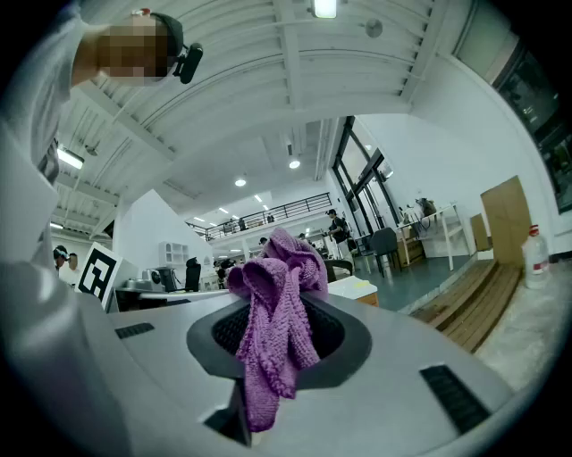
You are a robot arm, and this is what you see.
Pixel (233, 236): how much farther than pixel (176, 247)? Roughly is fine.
3.1 metres.
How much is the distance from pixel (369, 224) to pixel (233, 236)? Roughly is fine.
6.2 metres.
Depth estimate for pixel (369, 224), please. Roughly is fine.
4.6 metres.
